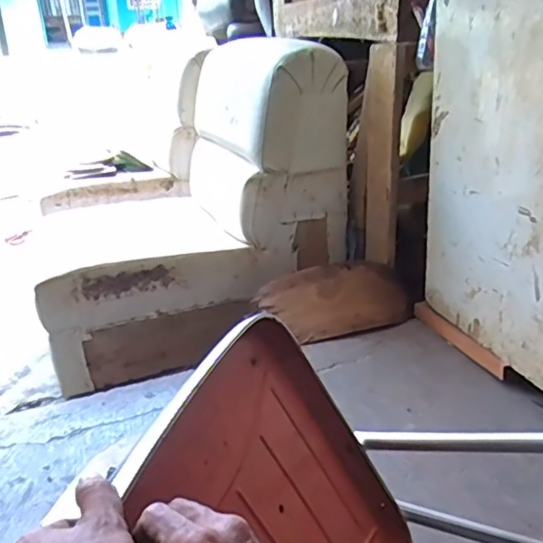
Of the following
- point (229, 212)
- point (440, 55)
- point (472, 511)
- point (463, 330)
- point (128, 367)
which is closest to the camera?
point (472, 511)

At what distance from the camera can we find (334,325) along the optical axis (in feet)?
3.899

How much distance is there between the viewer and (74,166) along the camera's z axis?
1.979 metres

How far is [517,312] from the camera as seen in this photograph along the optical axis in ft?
3.093

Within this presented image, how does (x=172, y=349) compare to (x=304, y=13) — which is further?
(x=304, y=13)

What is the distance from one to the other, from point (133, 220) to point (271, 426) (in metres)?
1.239

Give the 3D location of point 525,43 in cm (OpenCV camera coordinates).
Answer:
(37.1, -33.3, 81.4)

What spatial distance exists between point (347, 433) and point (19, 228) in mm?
1886

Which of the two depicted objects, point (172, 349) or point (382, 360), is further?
point (172, 349)

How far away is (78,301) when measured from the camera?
3.847 ft

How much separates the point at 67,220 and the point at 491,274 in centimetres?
134.5

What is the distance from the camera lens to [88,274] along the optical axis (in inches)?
45.57

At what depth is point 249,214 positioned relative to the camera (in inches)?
49.69

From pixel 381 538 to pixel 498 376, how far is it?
1.516ft

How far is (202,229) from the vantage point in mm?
1506

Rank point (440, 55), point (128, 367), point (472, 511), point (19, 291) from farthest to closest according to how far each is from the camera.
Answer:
1. point (19, 291)
2. point (128, 367)
3. point (440, 55)
4. point (472, 511)

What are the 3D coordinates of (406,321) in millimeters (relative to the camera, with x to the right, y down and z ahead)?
(295, 109, 1222)

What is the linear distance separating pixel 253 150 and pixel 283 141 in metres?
0.067

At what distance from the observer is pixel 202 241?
1480mm

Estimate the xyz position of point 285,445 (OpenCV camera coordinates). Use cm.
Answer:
(1.5, 18.6, 59.3)

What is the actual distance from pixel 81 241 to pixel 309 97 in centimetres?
91.1

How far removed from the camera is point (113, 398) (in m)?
1.027

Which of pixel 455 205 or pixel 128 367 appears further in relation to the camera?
pixel 128 367
